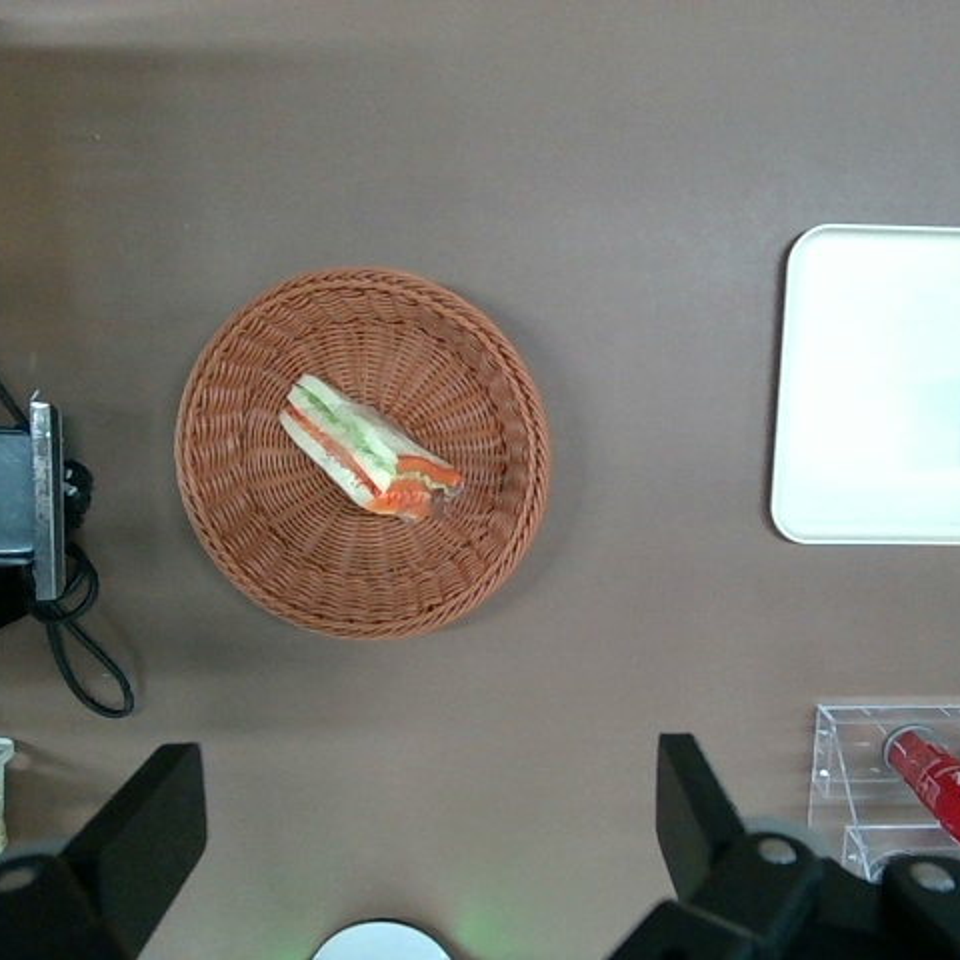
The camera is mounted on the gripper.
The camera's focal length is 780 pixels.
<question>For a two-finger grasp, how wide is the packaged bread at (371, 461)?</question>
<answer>6.1 cm.</answer>
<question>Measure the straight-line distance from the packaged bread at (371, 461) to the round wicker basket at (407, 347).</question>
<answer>12.8 cm.</answer>
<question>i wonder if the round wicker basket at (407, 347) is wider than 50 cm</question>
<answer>No.</answer>
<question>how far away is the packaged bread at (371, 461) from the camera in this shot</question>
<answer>54.9 cm.</answer>
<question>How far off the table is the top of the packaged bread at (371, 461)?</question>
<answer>12.7 cm.</answer>
